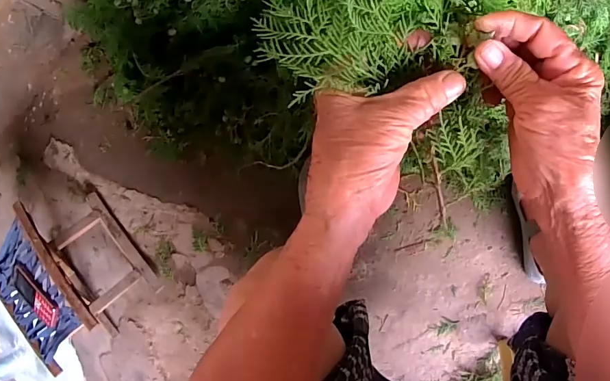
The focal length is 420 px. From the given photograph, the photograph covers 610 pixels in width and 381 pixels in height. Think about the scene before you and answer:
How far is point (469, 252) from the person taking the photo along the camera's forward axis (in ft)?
2.315

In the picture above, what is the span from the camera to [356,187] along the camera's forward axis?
23.4 centimetres

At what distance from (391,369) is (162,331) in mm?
504

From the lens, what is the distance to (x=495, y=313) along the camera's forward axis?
2.293ft

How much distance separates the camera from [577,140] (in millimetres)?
192

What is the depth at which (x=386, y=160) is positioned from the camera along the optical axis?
23.3cm

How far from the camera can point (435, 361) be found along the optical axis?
73.0cm

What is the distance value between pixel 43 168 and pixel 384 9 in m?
1.017

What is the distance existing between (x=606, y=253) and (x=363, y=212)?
151 millimetres

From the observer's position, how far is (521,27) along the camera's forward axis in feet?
0.679

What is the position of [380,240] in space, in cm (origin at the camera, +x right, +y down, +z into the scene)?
(13.3, 9.0, 73.8)

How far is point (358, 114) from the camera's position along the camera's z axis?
0.232 meters

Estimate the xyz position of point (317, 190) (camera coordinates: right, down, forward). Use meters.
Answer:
(0.007, 0.000, 0.245)

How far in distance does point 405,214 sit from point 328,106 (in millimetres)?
521

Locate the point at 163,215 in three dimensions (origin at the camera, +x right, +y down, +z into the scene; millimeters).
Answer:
(-299, 57, 848)

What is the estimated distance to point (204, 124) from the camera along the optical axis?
0.791m
